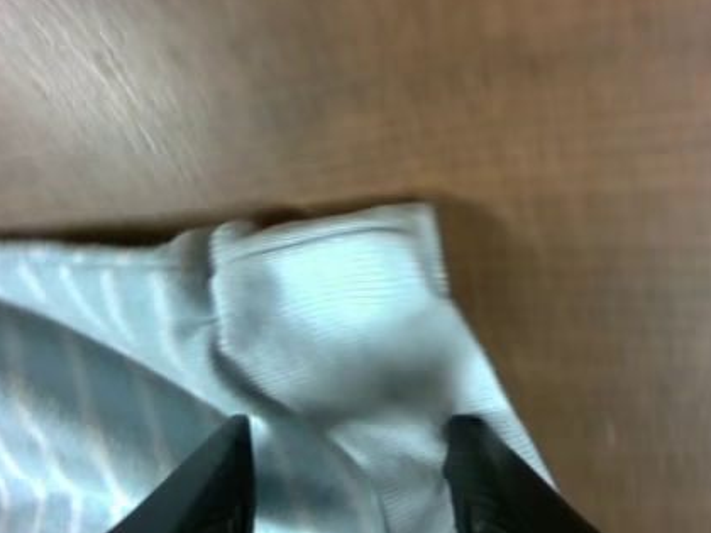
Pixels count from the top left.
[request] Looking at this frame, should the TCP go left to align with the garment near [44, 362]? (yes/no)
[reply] yes
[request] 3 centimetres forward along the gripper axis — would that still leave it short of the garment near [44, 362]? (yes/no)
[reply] no
